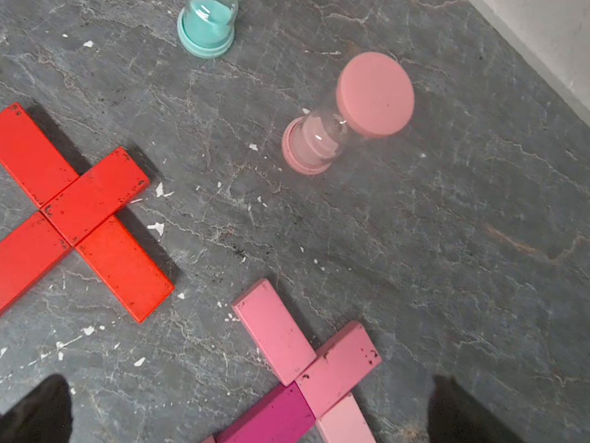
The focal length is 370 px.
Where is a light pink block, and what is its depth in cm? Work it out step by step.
Pixel: (266, 317)
Edges: (248, 291), (301, 372)
Apparent span = √((301 - 248)² + (372 - 291)²) = 97 px
Physical span ≈ 6.1 cm
Distance = focal length · physical span / apparent span = 370 · 6.1 / 97 = 23.3 cm
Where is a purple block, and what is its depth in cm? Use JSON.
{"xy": [262, 435], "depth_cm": 23.1}
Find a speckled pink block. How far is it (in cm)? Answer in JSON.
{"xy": [346, 435], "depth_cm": 24.4}
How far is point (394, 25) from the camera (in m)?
0.332
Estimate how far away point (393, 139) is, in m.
0.310
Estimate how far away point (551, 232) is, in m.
0.331
